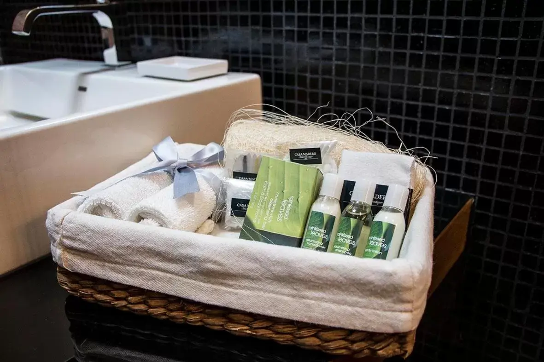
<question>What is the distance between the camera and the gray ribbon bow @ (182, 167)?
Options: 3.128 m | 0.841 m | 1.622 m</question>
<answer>0.841 m</answer>
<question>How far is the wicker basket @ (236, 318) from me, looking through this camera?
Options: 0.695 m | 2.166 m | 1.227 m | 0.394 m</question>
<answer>0.695 m</answer>
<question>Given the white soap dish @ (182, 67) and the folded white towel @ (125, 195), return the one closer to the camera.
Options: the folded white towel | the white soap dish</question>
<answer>the folded white towel</answer>
